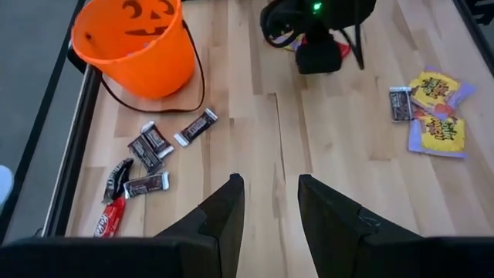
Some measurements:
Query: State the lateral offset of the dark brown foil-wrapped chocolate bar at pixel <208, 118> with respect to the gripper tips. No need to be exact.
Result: left: 83 millimeters
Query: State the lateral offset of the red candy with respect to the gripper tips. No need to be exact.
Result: left: 228 millimeters
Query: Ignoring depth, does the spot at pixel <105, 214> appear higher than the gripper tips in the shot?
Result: no
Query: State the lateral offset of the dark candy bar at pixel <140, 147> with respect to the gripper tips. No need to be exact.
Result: left: 202 millimeters
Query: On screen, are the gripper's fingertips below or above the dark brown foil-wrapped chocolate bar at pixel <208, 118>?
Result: below
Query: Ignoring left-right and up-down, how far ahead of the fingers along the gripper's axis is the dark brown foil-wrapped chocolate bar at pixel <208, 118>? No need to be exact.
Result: 337 millimeters
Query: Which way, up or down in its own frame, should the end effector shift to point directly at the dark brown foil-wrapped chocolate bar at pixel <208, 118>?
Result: down
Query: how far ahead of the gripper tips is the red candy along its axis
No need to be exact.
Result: 221 millimeters
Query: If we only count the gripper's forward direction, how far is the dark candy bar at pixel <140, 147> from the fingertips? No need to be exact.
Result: 309 millimeters
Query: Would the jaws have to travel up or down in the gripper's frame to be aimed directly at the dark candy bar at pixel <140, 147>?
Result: down
